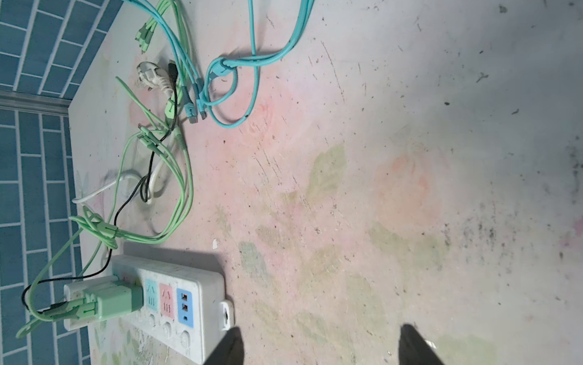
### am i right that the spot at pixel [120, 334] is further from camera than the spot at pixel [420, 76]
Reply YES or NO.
YES

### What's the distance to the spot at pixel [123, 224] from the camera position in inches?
I'd estimate 20 inches.

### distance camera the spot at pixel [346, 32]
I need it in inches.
Maybe 8 inches.

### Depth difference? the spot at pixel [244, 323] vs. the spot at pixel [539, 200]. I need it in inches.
Depth difference is 6 inches.

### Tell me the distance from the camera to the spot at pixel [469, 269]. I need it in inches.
6 inches from the camera.

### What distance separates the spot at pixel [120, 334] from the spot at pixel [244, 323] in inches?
Best guess: 15 inches.

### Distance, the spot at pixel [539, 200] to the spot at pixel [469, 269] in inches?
Around 2 inches, point to point.

